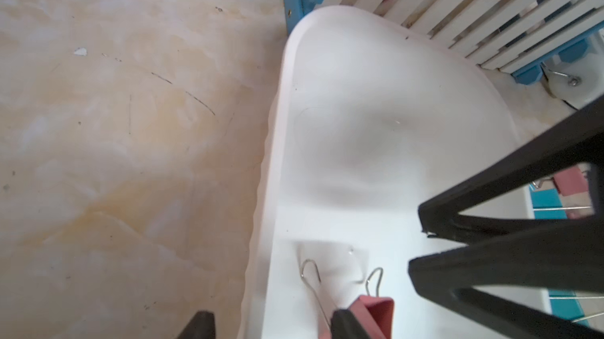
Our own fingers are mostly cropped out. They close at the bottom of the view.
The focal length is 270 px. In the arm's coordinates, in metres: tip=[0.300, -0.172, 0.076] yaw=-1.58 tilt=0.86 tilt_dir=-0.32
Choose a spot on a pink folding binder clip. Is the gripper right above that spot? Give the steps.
Pink folding binder clip: pixel (371, 309)
Going straight down, the gripper lands at: (267, 325)
Offset right in the picture ~ 0.062 m
Offset up in the picture ~ 0.002 m
Picture right, in the arm's axes = (cos(yaw), sin(yaw)) = (cos(-1.58), sin(-1.58)) = (-0.009, -1.000)
Picture up, in the arm's axes = (-sin(yaw), cos(yaw)) = (1.000, -0.009)
Move = offset right * picture right + offset up * picture up = 0.062 * (-0.009, -1.000) + 0.002 * (1.000, -0.009) = (0.001, -0.062) m
New position = tip + move = (0.300, -0.172) + (0.001, -0.062) = (0.301, -0.234) m
Distance to move = sqrt(0.001**2 + (-0.062)**2) = 0.062 m
Lined up (within 0.02 m)? 0.062 >= 0.02, so no
